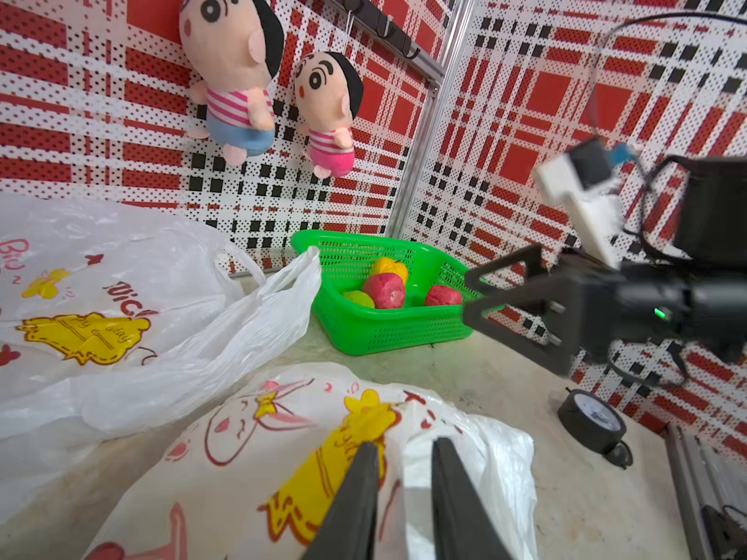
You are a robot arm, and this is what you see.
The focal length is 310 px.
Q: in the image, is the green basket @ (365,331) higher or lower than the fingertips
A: higher
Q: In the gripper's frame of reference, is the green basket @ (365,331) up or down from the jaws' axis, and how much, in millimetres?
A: 173mm down
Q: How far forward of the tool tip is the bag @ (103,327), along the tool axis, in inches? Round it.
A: 7in
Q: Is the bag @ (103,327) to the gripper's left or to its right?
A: left
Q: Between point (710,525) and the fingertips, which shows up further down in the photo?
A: point (710,525)
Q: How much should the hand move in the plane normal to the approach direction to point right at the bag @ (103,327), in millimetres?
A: 287mm left / 89mm down
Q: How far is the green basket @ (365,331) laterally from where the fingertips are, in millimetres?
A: 50mm left
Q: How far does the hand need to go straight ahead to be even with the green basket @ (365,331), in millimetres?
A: 296mm
